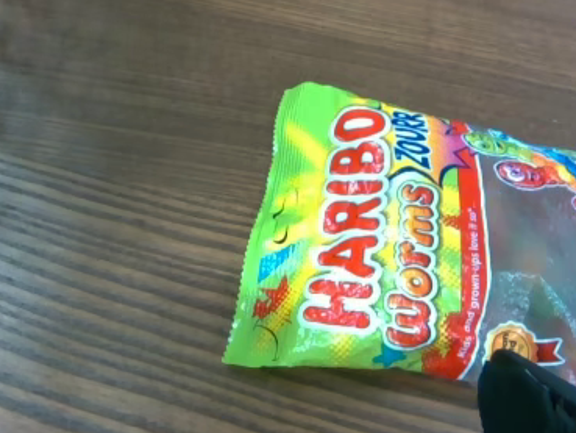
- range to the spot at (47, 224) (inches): 8.0
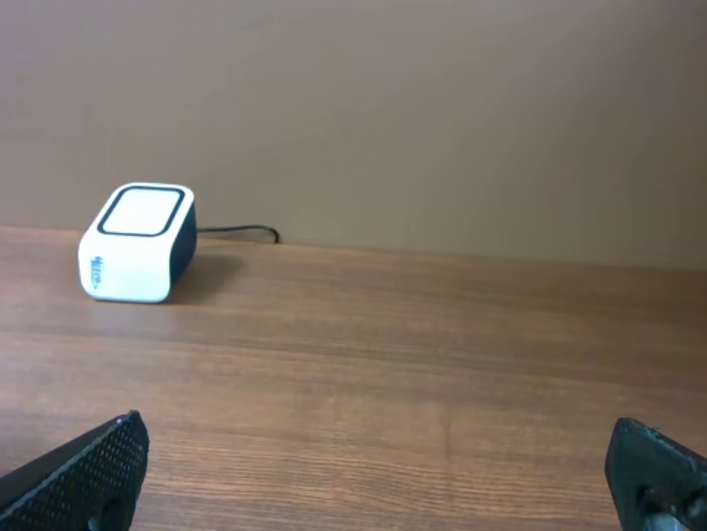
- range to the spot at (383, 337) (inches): 18.0
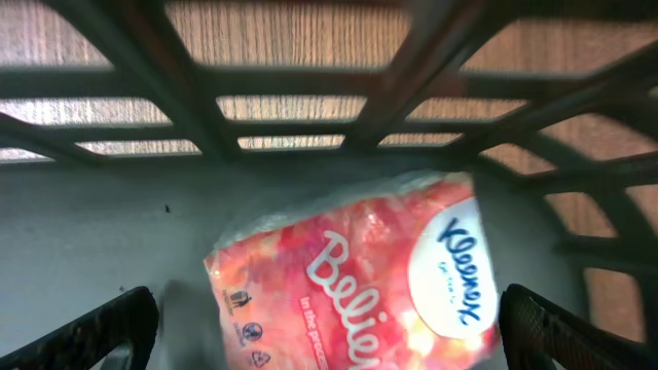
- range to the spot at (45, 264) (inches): 3.9
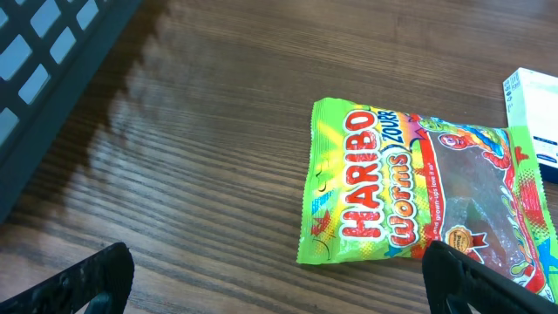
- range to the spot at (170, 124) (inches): 9.3
